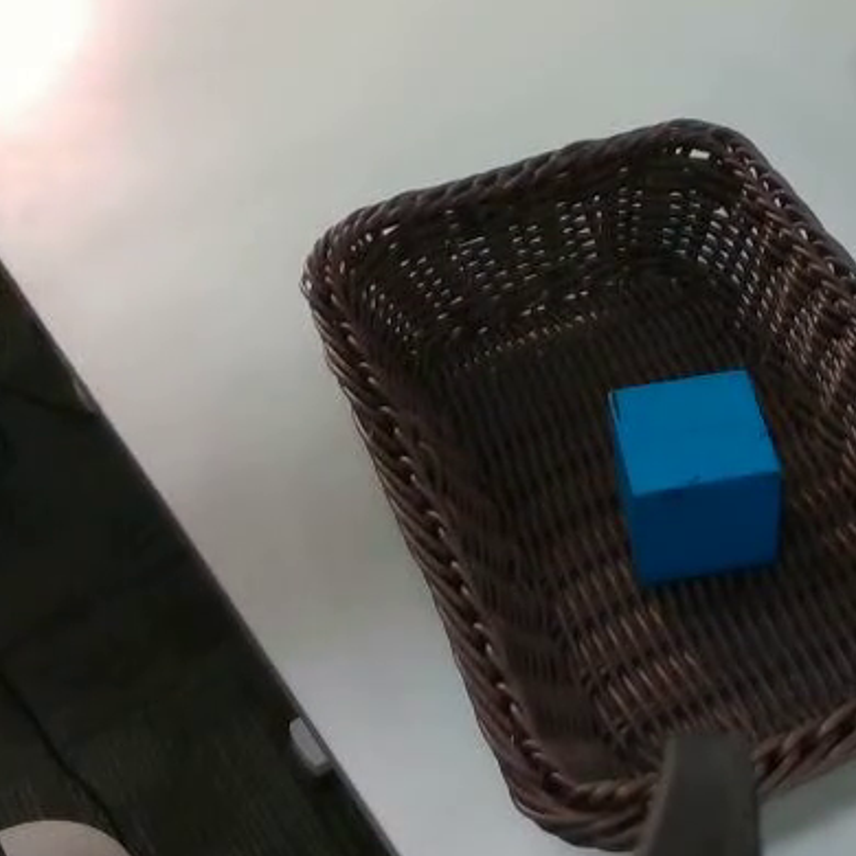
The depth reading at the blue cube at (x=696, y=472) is 441 mm.
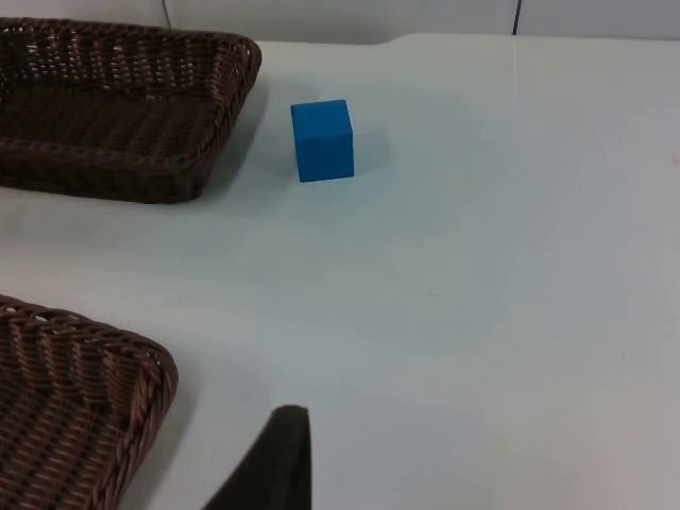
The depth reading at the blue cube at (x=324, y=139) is 548 mm.
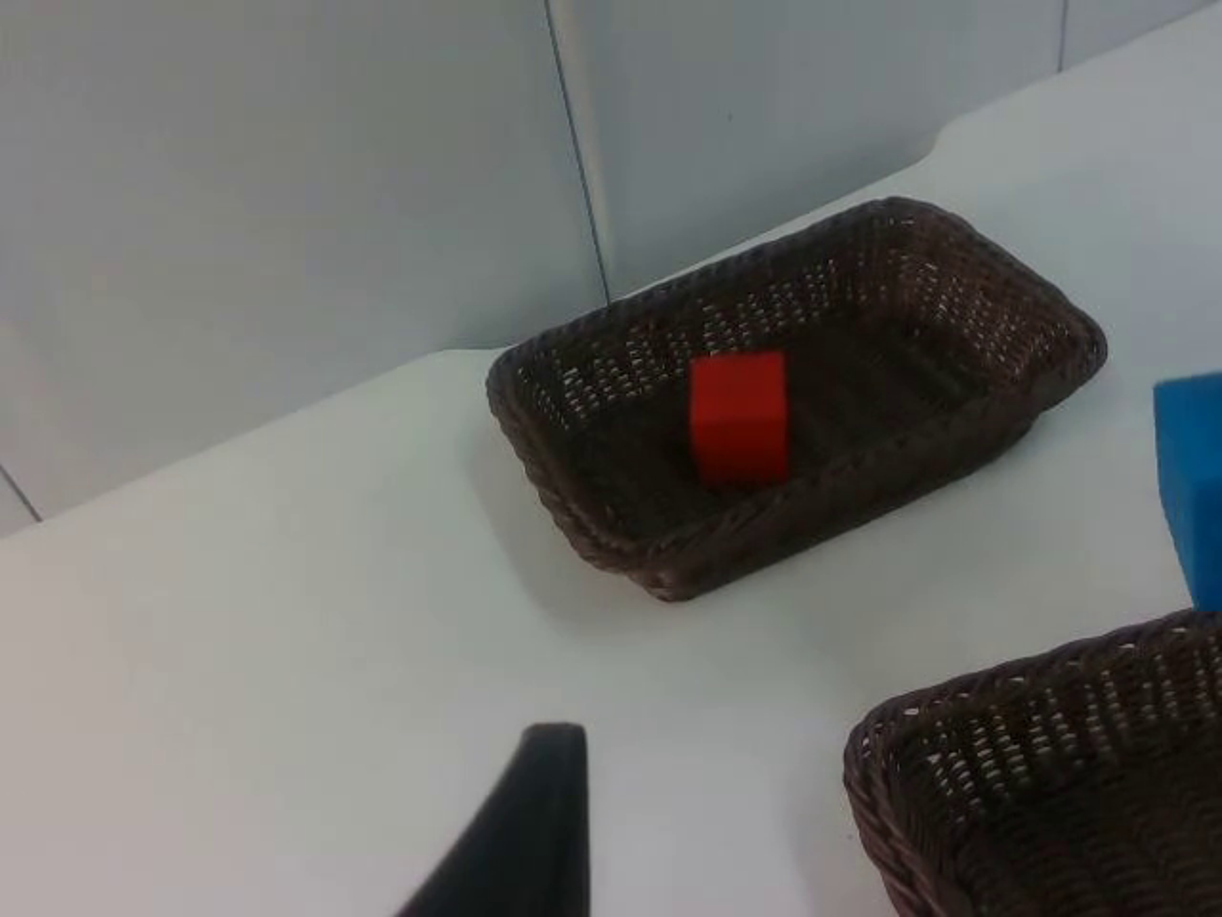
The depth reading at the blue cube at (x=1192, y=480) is 330 mm.
